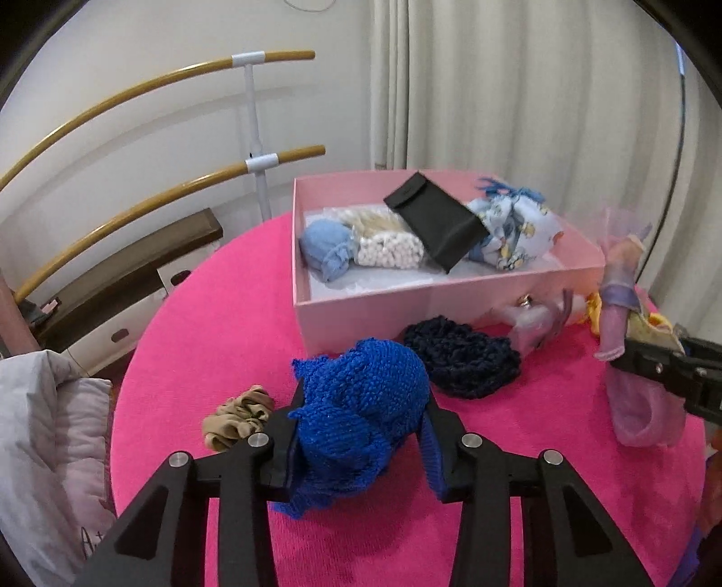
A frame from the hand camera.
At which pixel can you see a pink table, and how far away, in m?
(216, 316), 0.22 m

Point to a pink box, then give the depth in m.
(361, 325), 0.17 m

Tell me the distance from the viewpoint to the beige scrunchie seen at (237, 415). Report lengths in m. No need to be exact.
Close to 0.13 m.

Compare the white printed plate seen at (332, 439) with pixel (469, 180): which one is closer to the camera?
I can't spot any white printed plate.

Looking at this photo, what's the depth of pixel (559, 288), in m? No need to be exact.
Around 0.18 m.

